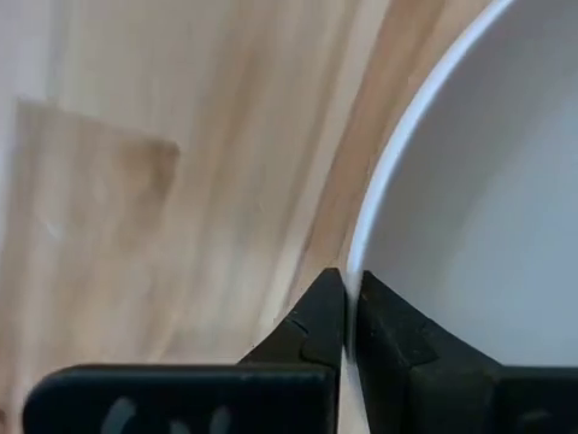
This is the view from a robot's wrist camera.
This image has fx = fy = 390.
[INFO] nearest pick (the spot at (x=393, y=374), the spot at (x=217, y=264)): the spot at (x=393, y=374)
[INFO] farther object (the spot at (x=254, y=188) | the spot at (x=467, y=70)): the spot at (x=254, y=188)
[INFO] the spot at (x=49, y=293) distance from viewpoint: 12.6 centimetres
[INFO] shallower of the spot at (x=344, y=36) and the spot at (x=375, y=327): the spot at (x=375, y=327)
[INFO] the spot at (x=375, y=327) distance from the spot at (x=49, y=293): 10.5 centimetres
